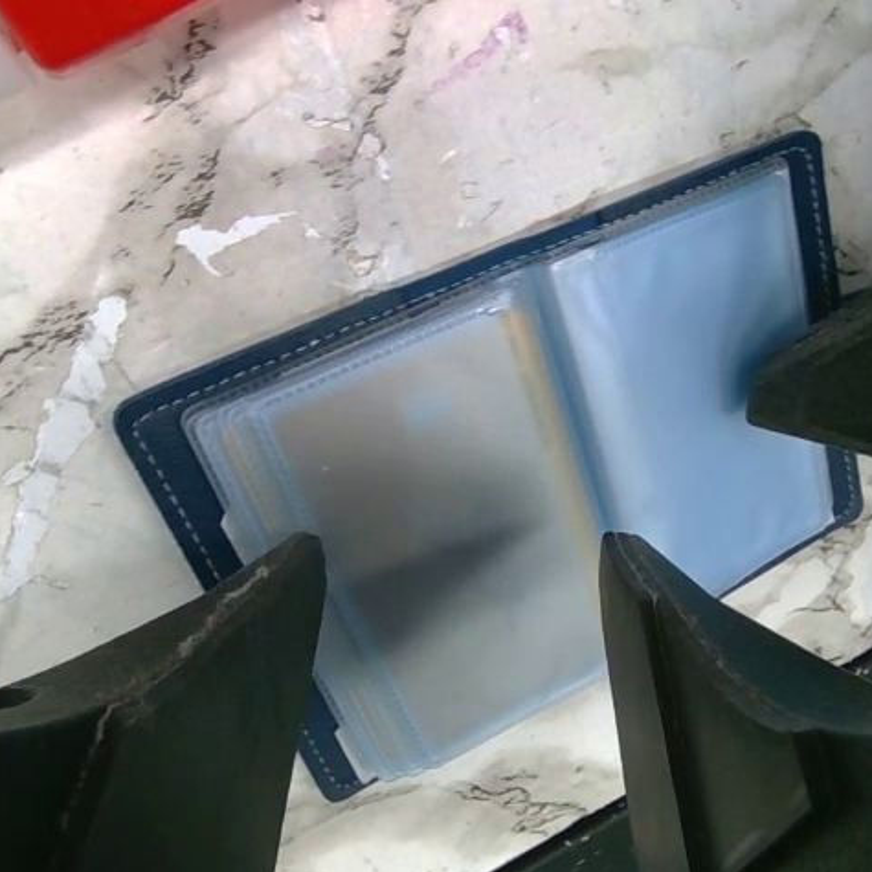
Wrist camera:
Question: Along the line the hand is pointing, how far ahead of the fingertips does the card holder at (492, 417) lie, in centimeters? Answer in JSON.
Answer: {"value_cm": 3.0}

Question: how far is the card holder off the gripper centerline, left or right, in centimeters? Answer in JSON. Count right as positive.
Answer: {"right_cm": 0.5}

